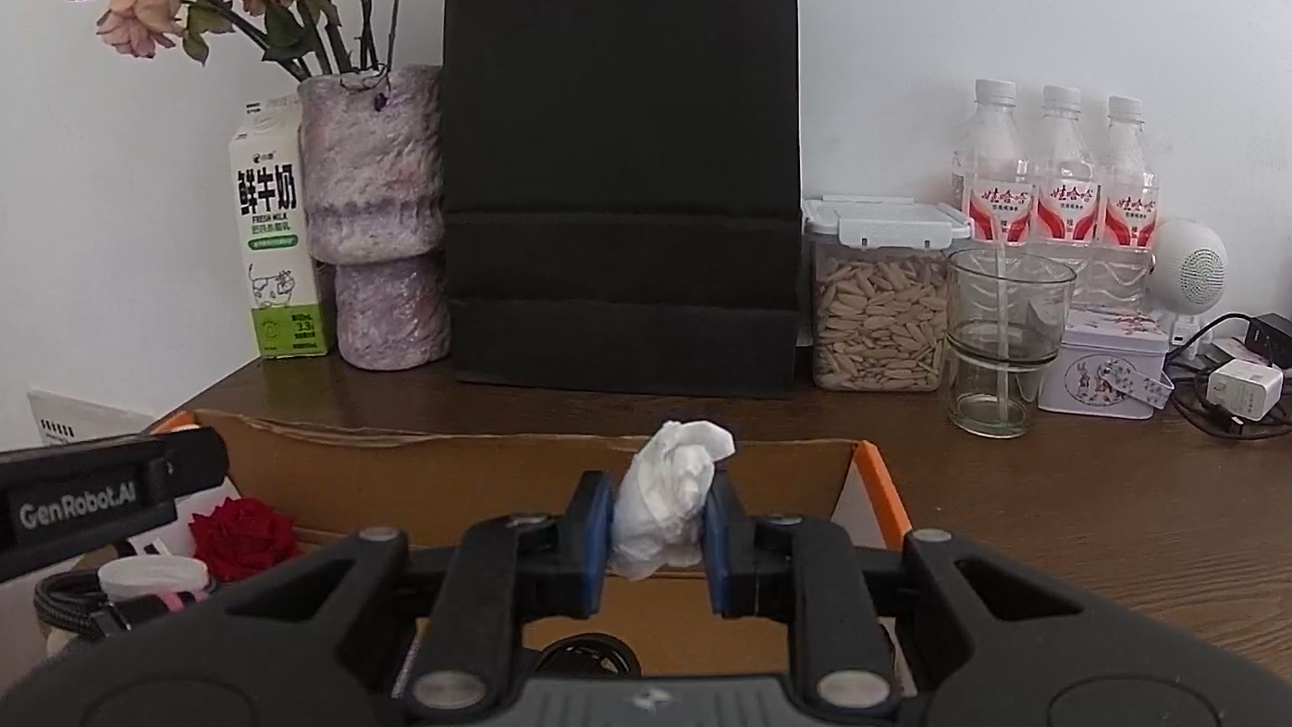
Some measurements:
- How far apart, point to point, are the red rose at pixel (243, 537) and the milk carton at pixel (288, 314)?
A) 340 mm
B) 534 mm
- A
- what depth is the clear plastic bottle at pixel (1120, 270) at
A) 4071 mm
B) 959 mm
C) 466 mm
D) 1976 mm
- C
